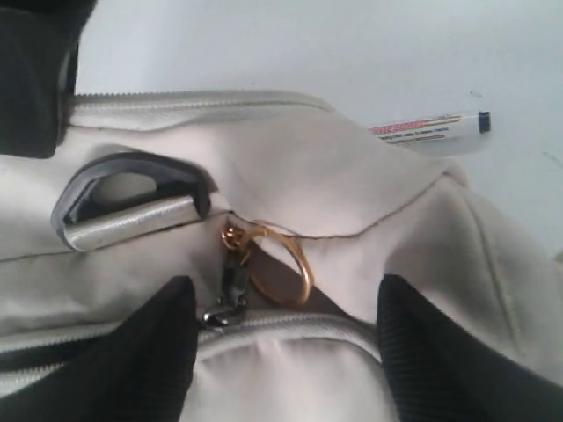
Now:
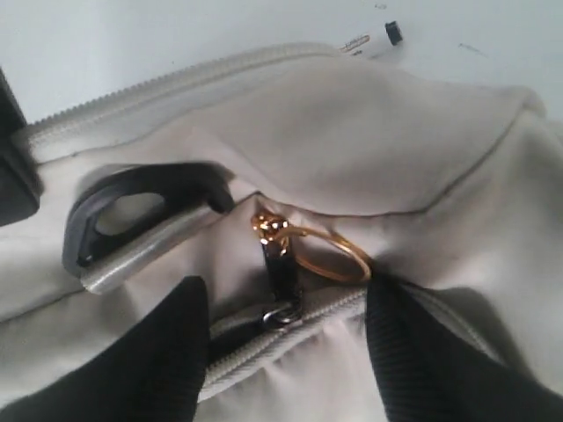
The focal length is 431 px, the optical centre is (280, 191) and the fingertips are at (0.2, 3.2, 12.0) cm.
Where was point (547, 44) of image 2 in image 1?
out of view
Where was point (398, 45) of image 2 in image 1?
[485, 134]
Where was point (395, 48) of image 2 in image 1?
[481, 137]
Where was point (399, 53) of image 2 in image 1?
[484, 142]
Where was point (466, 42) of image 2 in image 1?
[552, 152]
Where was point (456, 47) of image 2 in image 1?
[541, 153]
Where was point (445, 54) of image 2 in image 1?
[527, 156]
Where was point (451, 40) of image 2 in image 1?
[536, 145]
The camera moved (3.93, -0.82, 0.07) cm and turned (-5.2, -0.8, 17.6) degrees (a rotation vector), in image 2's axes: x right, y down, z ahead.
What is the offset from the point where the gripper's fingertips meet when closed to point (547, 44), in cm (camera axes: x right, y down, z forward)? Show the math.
Same point in image 1: out of view, so can't triangulate
Depth ≈ 23.1 cm
Right of the camera ≈ 14.1 cm
Down from the camera ≈ -7.8 cm
Offset = (right, down, depth) - fingertips = (14.1, -7.8, 23.1) - (0.2, 3.2, 12.0) = (13.9, -11.0, 11.1) cm
Between the fingers? no
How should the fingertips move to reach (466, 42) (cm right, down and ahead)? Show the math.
Same point in image 1: (552, 152)
Lens distortion: small
Corrected for the turn = (552, 152) rotated by (5.2, 0.8, -17.6) degrees = (535, 28)
Shift in x = 535 - 466 = 69 px
Pixels from centre = 535 - 280 = 255 px
Depth = (focal length × move right - pixels from centre × move ahead) / shift = (431 × 3.93 - 255 × 0.07) / 69 = (1693.83 - 17.85) / 69 = 1675.98 / 69 = 24.3 cm
Right of the camera ≈ 10.3 cm
Down from the camera ≈ -8.3 cm
Offset = (right, down, depth) - fingertips = (10.3, -8.3, 24.3) - (0.2, 3.2, 12.0) = (10.1, -11.5, 12.3) cm
Between the fingers? no
